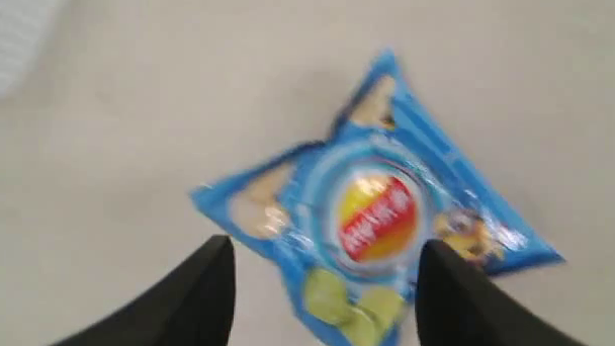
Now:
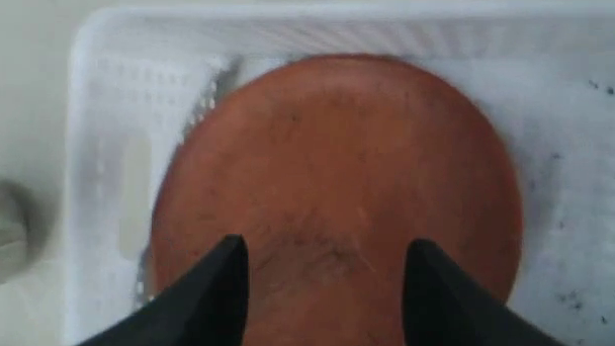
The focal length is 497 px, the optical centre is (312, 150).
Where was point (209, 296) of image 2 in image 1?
on the gripper
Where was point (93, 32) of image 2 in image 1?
out of view
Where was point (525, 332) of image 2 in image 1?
on the gripper
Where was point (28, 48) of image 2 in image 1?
out of view
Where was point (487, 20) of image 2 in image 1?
out of view
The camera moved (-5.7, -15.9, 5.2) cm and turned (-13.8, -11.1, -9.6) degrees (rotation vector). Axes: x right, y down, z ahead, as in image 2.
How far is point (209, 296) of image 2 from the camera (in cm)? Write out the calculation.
Same point in image 1: it moves with the camera, so can't triangulate
Estimated depth ~ 8.6 cm
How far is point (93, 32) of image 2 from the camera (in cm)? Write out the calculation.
Same point in image 1: out of view, so can't triangulate
Estimated depth ~ 26.8 cm
